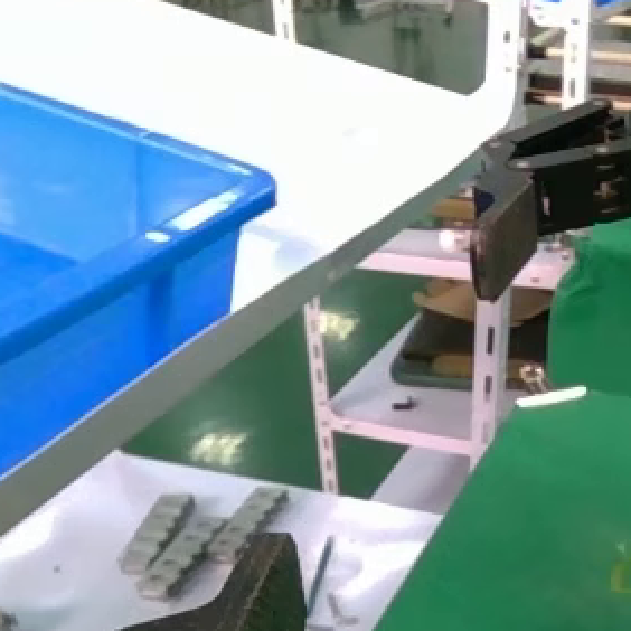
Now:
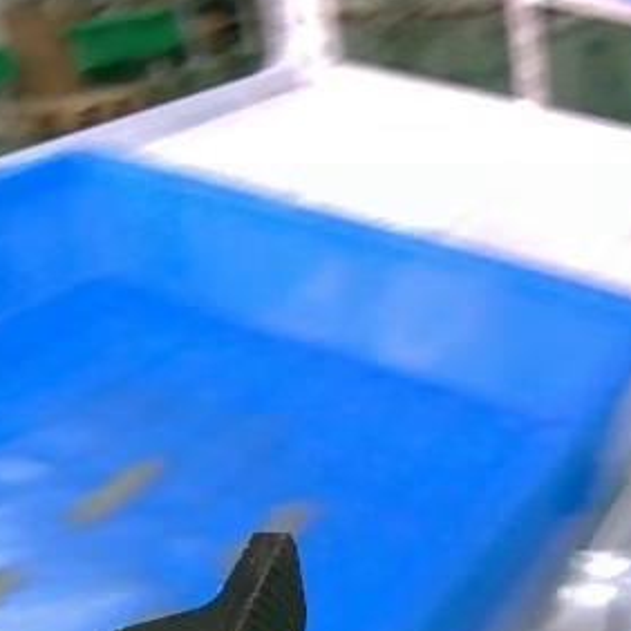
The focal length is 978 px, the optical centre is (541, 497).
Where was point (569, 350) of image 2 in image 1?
[163, 209]
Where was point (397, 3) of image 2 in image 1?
out of view
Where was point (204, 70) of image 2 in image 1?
out of view
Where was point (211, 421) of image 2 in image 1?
out of view
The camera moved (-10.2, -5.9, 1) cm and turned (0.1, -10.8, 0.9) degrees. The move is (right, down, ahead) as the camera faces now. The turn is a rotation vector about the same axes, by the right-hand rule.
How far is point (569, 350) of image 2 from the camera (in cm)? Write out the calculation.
In image 1: (163, 209)
Lens distortion: small
With the camera's turn undone = (163, 209) rotated by (-0.1, 10.8, -0.9) degrees = (359, 230)
Shift in x = 359 - 569 = -210 px
Pixels from centre = 359 - 541 = -182 px
Depth = (focal length · move right - pixels from centre · move ahead) / shift = (978 · (-10.2) - (-182) · 1) / (-210) = (-9975.6 - (-182)) / (-210) = -9793.6 / (-210) = 46.6 cm
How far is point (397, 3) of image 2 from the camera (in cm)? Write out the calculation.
In image 1: out of view, so can't triangulate
Depth ≈ 603.3 cm
